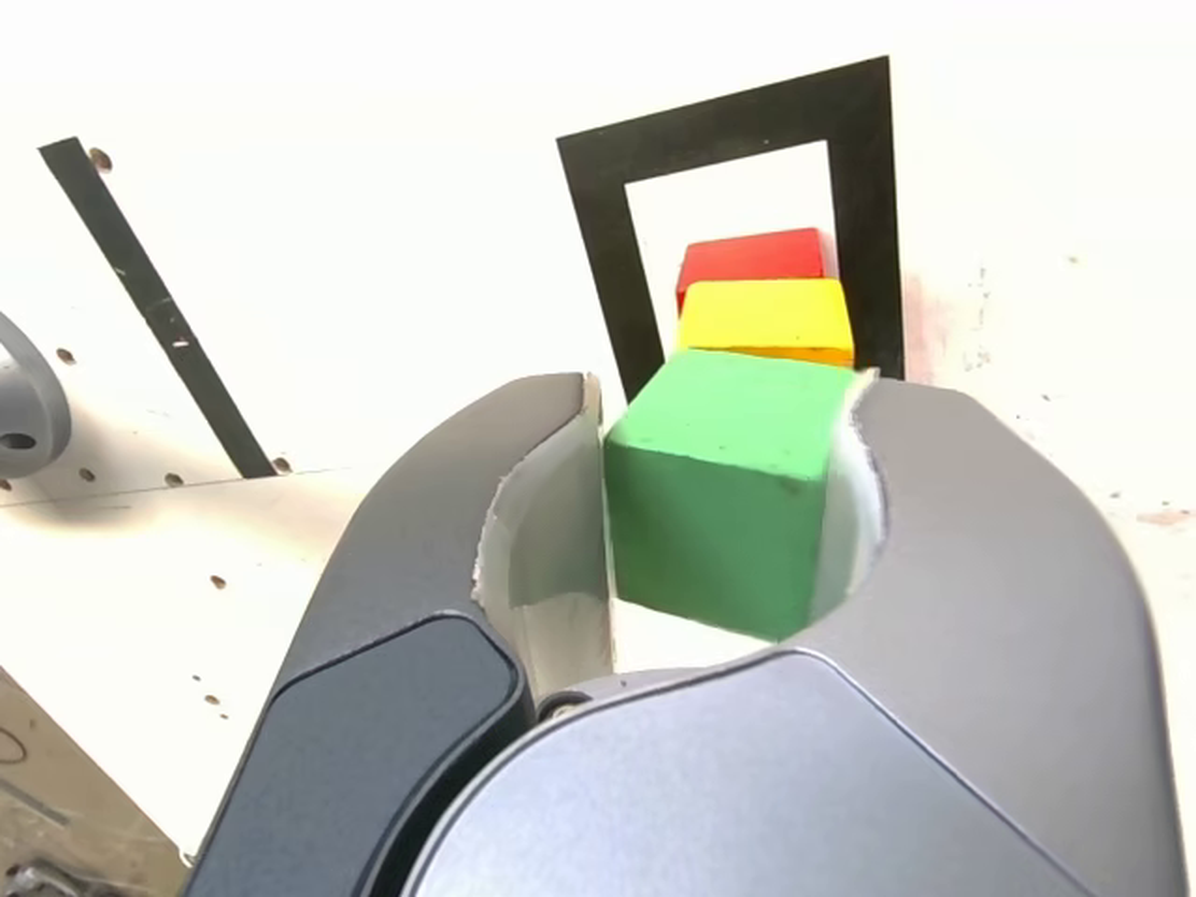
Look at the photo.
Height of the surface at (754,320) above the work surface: 0.072 m
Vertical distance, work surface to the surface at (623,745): 0.202 m
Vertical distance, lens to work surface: 0.236 m
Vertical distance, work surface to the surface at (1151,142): 0.000 m
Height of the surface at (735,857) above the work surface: 0.209 m
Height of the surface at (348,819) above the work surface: 0.209 m
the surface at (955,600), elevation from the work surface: 0.183 m
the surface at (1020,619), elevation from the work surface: 0.185 m
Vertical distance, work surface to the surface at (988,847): 0.206 m
